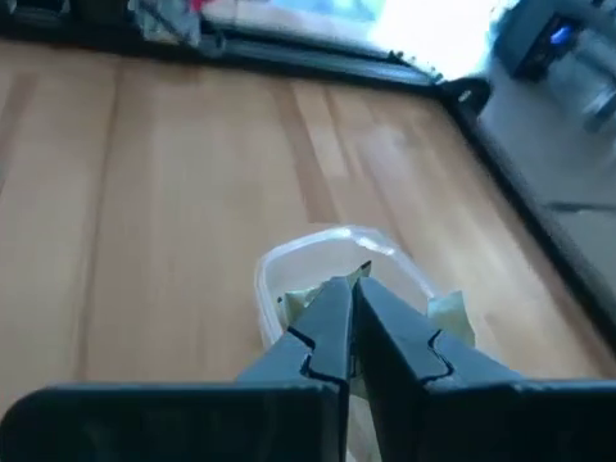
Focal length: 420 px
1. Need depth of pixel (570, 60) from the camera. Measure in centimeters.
Its depth is about 311.4 centimetres.
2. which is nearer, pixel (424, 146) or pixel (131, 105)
That's pixel (131, 105).
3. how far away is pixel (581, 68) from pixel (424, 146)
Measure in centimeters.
I get 347.3 centimetres.
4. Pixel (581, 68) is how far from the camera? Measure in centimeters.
It's roughly 305.7 centimetres from the lens.
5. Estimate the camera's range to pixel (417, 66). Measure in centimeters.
Estimated at 50.1 centimetres.
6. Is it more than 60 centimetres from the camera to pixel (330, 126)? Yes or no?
no
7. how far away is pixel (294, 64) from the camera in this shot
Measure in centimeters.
43.9 centimetres from the camera.
